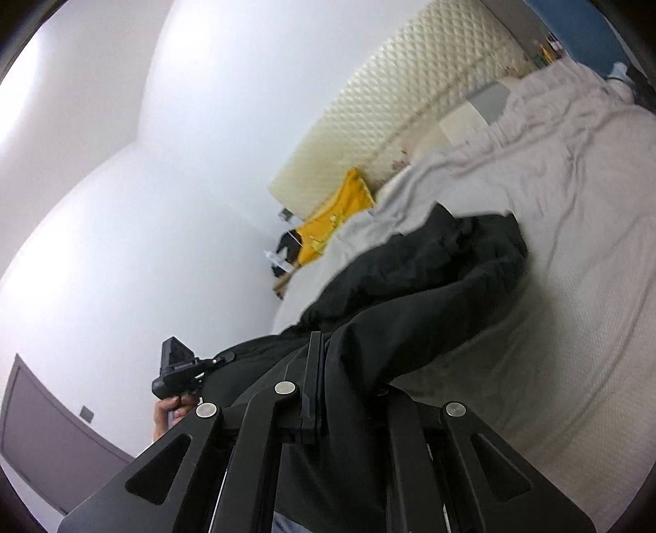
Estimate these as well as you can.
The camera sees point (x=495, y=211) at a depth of 45.0 cm.
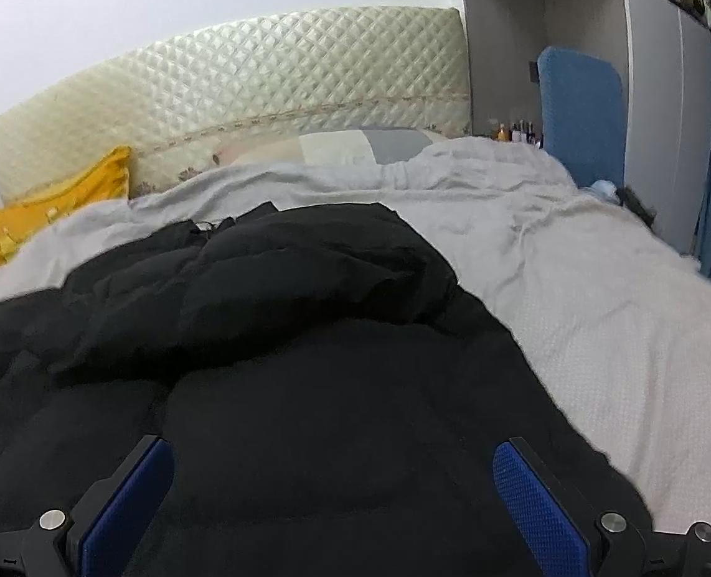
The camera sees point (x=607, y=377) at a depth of 29.3 cm.
